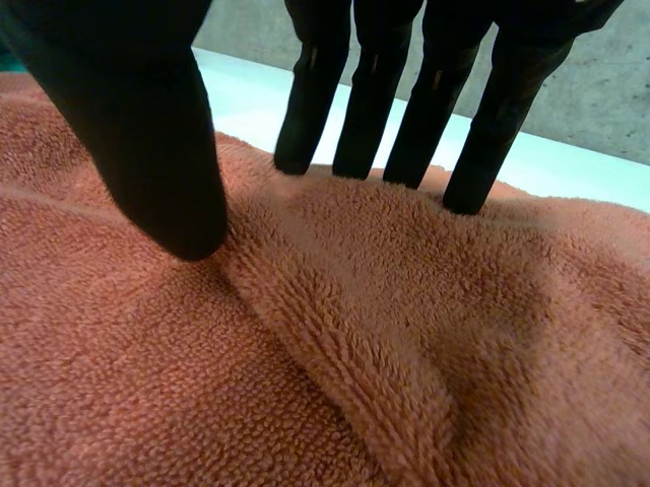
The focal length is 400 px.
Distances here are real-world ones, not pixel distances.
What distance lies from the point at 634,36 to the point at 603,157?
12.1 centimetres

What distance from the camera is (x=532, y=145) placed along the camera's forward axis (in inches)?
17.28

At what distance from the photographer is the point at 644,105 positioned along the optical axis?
0.417 m

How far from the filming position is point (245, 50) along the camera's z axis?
68.7 centimetres

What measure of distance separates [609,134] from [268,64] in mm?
499

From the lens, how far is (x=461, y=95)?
51.4 centimetres

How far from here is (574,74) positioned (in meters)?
0.441

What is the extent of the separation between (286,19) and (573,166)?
0.468m

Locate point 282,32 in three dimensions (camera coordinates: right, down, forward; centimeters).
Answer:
(-6.1, -33.0, 63.3)

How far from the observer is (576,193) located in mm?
337

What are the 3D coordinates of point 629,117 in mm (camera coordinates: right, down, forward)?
(332, -133, 427)

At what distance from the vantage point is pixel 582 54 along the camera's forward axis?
0.431 metres

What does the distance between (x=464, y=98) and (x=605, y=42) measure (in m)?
0.152

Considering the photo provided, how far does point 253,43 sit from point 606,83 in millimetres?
515

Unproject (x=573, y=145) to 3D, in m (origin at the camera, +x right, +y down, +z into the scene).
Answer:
(0.290, -0.109, 0.456)

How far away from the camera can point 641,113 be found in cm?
42.0

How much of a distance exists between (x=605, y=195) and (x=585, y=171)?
58mm

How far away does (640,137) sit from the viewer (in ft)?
1.401
